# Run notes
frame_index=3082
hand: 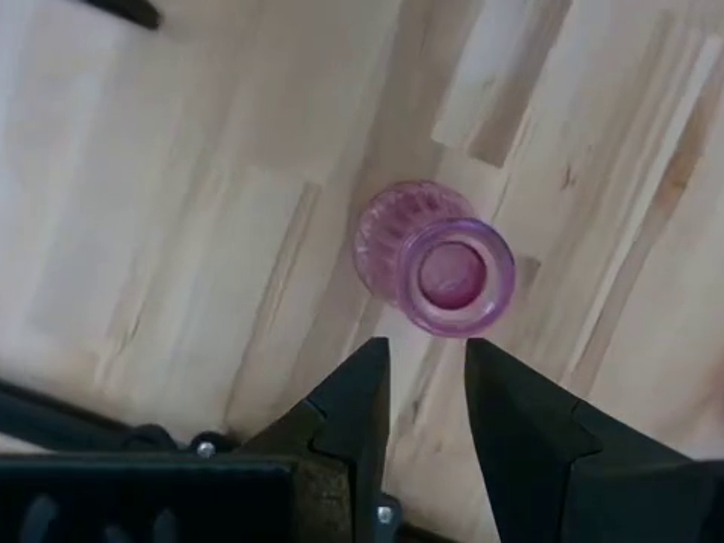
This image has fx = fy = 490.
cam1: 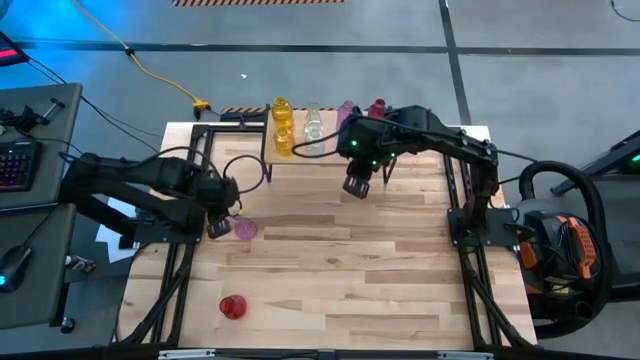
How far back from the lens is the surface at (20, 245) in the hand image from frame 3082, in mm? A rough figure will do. The distance from the camera to the surface at (20, 245) in the hand image from frame 3082 comes out to 288 mm.
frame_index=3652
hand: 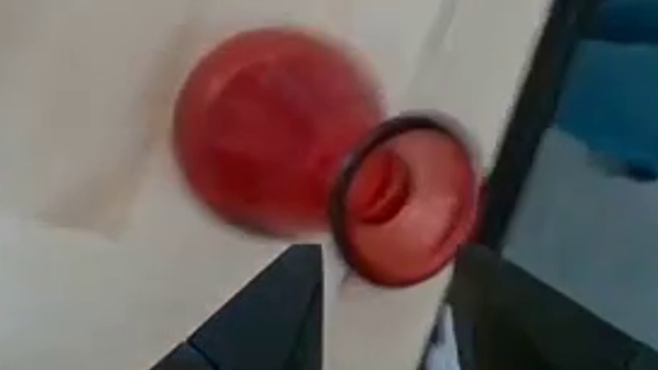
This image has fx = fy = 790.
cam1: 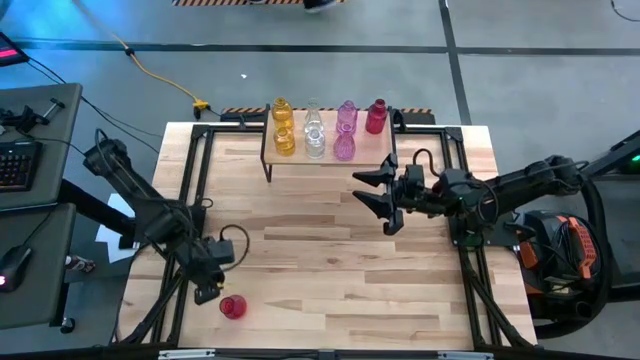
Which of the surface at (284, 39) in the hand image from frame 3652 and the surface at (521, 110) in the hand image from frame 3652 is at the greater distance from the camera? Of the surface at (284, 39) in the hand image from frame 3652 and the surface at (521, 110) in the hand image from frame 3652, the more distant from the viewpoint is the surface at (521, 110) in the hand image from frame 3652.
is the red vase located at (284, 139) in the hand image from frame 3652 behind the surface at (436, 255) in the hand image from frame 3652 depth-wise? Yes.
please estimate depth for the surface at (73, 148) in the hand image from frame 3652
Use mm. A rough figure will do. In camera coordinates, the surface at (73, 148) in the hand image from frame 3652 has a depth of 252 mm.
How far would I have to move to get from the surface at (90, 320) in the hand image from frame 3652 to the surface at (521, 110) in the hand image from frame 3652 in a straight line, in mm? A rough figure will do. From the surface at (90, 320) in the hand image from frame 3652 to the surface at (521, 110) in the hand image from frame 3652 it is 191 mm.
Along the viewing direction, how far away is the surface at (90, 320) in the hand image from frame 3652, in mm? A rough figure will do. From the lens, the surface at (90, 320) in the hand image from frame 3652 is about 270 mm away.
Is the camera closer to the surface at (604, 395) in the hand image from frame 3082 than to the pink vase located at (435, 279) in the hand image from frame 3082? No.
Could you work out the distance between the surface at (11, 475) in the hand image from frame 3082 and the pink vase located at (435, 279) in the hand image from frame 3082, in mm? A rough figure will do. The surface at (11, 475) in the hand image from frame 3082 and the pink vase located at (435, 279) in the hand image from frame 3082 sit about 116 mm from each other.
